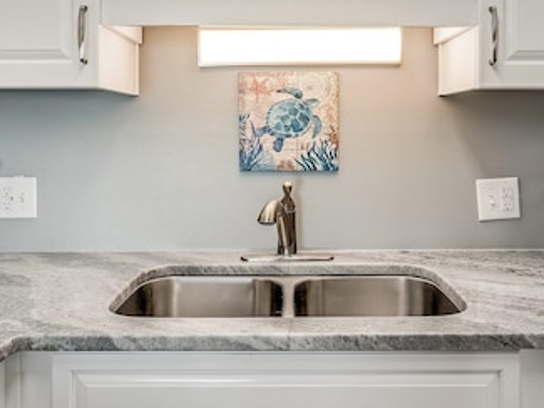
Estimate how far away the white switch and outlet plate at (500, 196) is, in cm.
184.2
